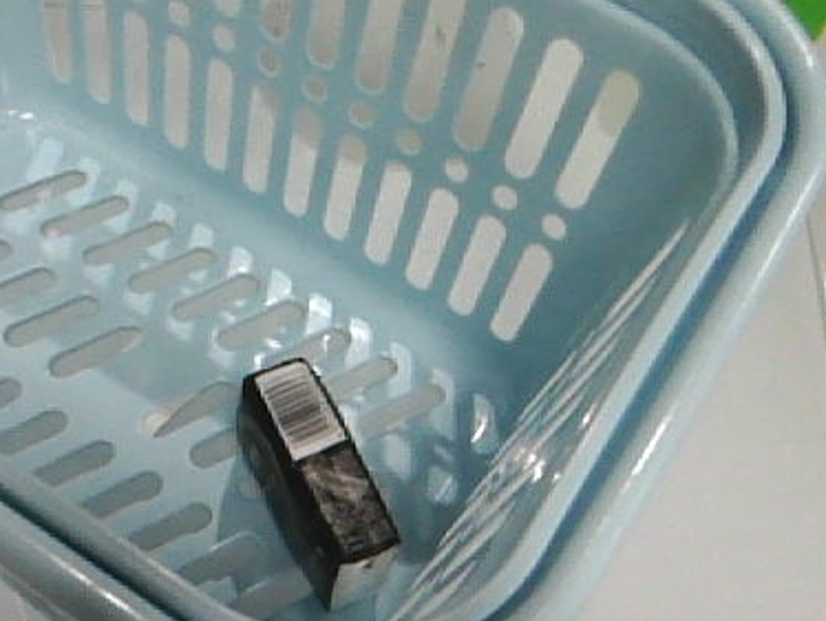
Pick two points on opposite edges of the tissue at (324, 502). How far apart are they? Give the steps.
True size ≈ 7.6 cm
Edges: (259, 372), (365, 584)
Size in pixels = √((365 − 259)² + (584 − 372)²) = 237 px
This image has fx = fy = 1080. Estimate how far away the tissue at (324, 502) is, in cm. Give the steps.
Depth = focal length × true size ÷ size in pixels = 1080 × 7.6 ÷ 237 = 34.6 cm
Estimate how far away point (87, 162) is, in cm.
45.7
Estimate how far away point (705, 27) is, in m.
0.28
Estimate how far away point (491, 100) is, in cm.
33.5
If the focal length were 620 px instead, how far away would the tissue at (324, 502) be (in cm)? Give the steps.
Depth = focal length × true size ÷ size in pixels = 620 × 7.6 ÷ 237 = 19.9 cm
